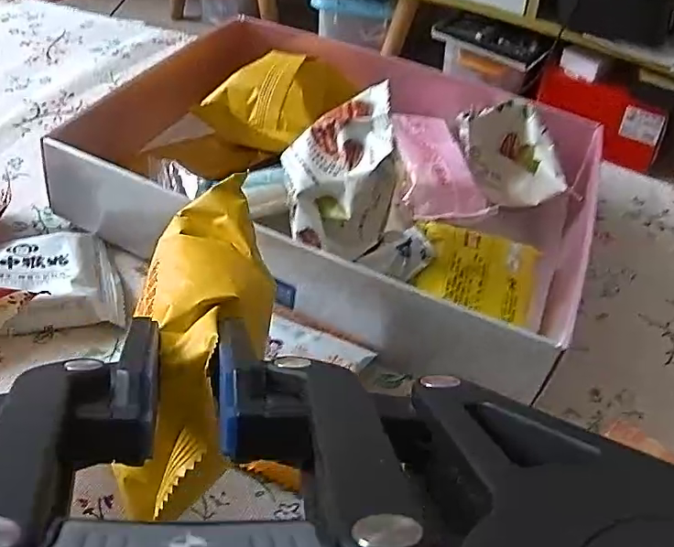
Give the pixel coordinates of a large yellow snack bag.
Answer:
(209, 278)

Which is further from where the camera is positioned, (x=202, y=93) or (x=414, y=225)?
(x=202, y=93)

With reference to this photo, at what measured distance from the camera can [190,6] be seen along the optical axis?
130.7 centimetres

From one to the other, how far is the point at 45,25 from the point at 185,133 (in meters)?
0.221

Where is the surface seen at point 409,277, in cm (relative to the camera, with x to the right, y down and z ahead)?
(3.3, 0.2, 30.9)

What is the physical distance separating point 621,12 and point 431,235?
31.93 inches

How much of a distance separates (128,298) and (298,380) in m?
0.222

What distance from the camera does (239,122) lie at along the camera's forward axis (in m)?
0.356

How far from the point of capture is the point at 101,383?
0.306ft

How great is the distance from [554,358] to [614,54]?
2.907ft

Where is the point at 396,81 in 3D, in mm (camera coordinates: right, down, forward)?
(40, -120, 424)

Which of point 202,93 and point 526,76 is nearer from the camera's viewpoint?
point 202,93

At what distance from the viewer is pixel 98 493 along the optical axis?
0.223 m

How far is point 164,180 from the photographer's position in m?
0.328

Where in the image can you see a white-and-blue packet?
(313,340)

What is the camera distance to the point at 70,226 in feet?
1.089

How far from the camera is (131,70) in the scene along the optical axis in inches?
18.27

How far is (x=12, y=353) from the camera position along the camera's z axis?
0.266m
